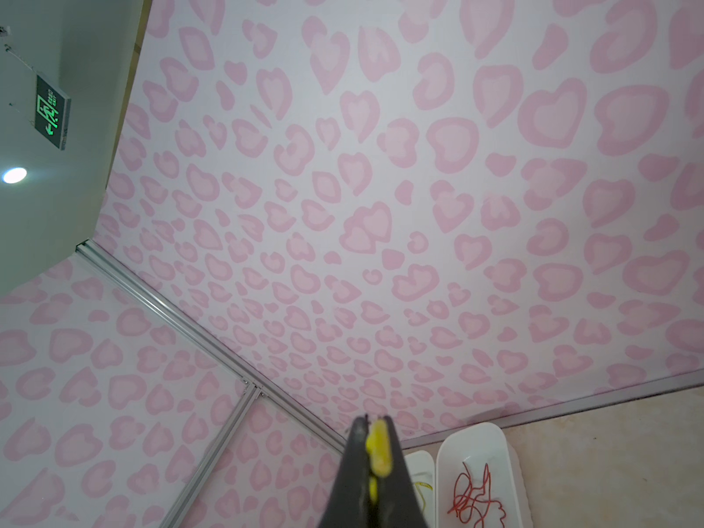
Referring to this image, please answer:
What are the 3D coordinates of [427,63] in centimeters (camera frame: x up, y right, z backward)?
(23.7, 9.7, -36.8)

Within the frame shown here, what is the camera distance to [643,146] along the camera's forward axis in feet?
1.076

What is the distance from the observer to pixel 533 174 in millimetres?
387

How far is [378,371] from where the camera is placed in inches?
28.40

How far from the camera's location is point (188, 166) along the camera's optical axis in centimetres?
58.9

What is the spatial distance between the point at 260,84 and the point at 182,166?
9.49 inches

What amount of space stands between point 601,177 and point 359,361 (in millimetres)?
578

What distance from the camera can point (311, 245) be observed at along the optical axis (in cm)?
59.0

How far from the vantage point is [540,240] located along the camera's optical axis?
42.7 cm

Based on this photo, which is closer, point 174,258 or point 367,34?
point 367,34

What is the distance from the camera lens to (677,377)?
0.451 meters

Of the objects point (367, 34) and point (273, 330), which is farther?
point (273, 330)

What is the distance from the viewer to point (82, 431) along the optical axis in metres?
0.655

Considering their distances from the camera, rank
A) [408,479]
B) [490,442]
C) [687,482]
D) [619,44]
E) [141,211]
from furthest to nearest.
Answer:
1. [141,211]
2. [490,442]
3. [687,482]
4. [619,44]
5. [408,479]

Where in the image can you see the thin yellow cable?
(379, 445)

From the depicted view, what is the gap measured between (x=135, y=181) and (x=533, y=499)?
956 millimetres

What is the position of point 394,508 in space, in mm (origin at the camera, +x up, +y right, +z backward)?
(-47, 9, -59)

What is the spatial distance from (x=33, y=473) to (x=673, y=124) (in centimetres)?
112.6
